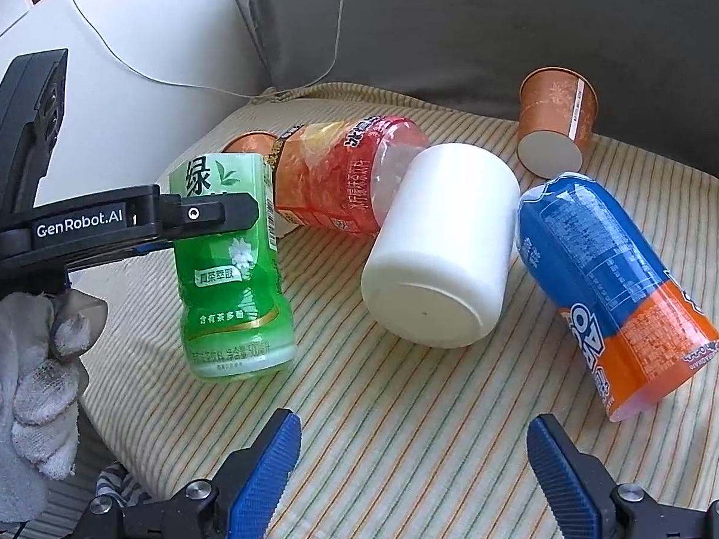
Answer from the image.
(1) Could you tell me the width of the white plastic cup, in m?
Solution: 0.063 metres
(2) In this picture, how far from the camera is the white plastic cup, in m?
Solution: 0.150 metres
